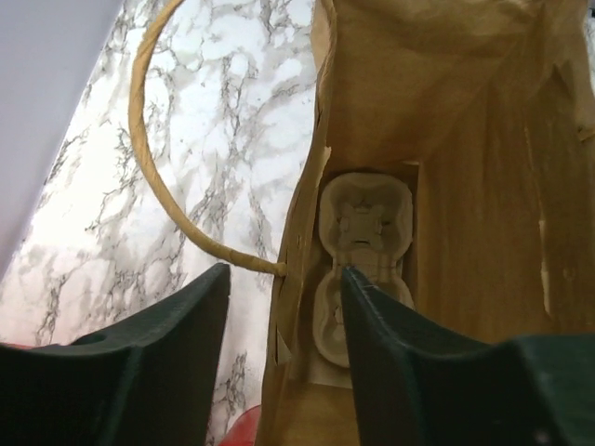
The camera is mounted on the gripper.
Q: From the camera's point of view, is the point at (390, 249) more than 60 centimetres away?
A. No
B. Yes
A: A. No
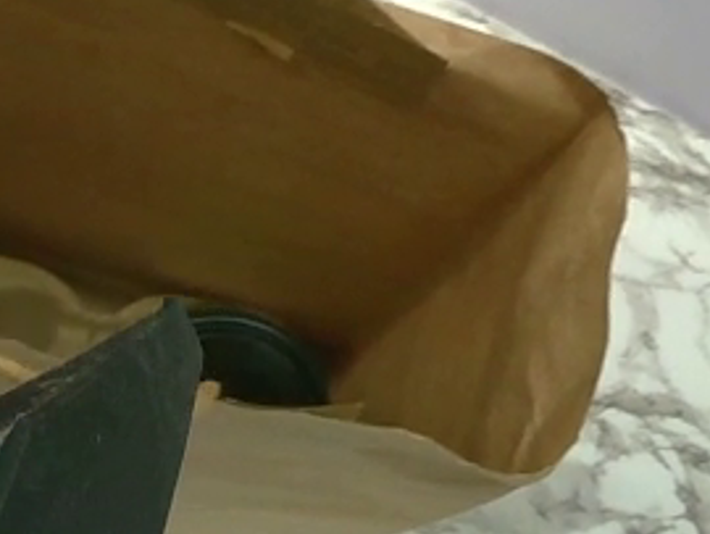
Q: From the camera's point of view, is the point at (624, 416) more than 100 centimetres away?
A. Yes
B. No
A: B. No
